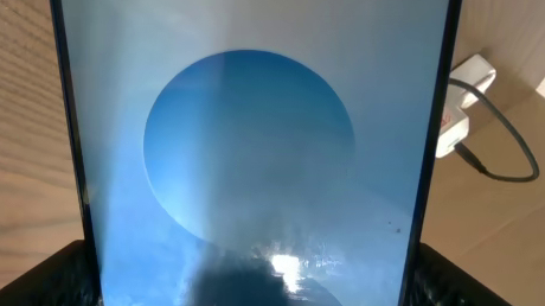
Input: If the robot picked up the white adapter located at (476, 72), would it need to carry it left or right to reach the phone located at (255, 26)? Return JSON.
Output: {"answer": "left"}
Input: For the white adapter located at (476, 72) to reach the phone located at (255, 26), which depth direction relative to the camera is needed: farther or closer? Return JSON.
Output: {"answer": "closer"}
